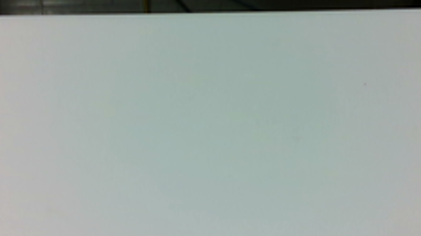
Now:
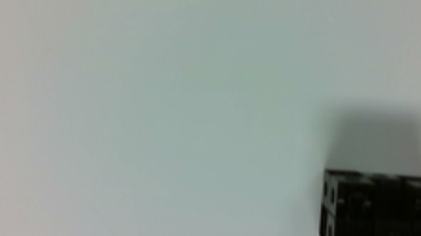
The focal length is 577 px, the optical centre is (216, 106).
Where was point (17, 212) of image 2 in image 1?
out of view
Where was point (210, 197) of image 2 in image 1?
out of view
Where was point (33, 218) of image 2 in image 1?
out of view
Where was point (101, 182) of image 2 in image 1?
out of view
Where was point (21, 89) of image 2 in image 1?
out of view
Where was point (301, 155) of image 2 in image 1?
out of view
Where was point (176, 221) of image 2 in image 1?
out of view
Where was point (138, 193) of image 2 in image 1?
out of view
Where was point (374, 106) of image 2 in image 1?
out of view
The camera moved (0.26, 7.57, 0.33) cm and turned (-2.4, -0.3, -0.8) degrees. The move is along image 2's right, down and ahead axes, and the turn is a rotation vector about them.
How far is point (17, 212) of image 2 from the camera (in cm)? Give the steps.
Match in image 1: out of view, so can't triangulate
Depth ≈ 32.7 cm
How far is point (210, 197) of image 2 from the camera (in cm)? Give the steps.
Match in image 1: out of view, so can't triangulate
Depth ≈ 32.6 cm
